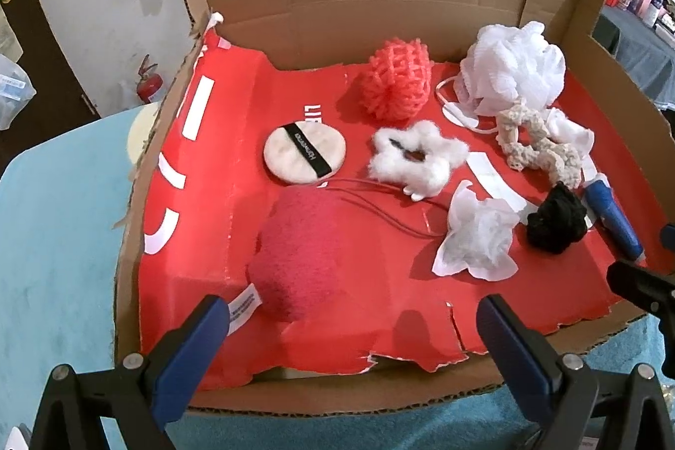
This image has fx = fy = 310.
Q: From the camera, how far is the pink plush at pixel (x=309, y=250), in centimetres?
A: 14.0 cm.
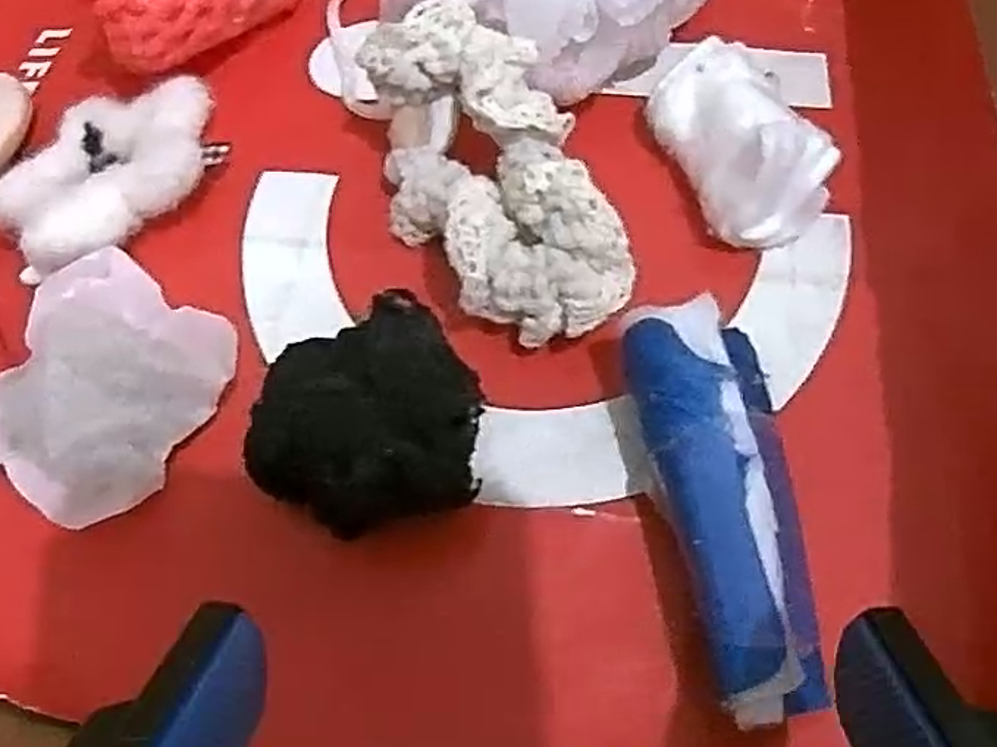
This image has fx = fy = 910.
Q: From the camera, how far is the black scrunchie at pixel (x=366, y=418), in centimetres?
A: 14.6 cm.
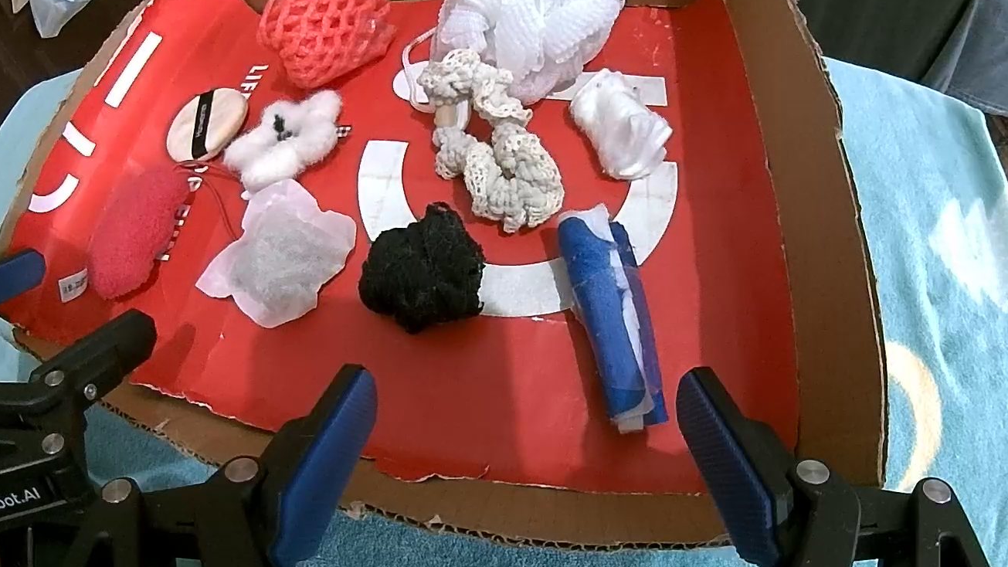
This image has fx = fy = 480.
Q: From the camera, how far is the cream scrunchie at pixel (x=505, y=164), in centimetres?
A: 17.0 cm.
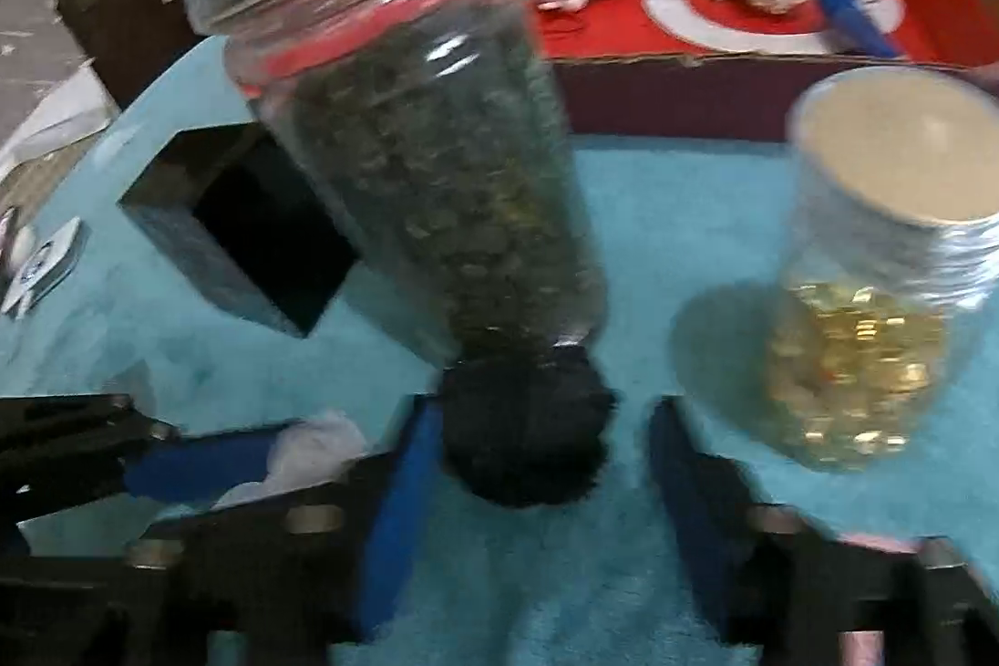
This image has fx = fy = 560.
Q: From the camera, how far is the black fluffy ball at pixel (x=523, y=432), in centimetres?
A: 10.9 cm.
